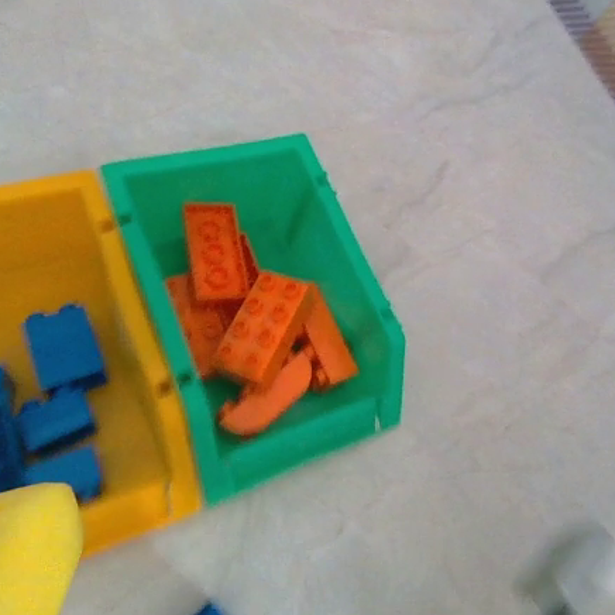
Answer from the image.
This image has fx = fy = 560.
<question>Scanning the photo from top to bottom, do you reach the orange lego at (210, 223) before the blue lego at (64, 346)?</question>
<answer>yes</answer>
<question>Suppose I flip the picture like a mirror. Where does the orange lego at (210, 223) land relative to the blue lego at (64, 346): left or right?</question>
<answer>left</answer>
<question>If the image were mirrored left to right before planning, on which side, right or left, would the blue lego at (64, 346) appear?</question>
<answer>right</answer>
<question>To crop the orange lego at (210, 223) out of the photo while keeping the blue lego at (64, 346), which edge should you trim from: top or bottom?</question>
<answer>top</answer>
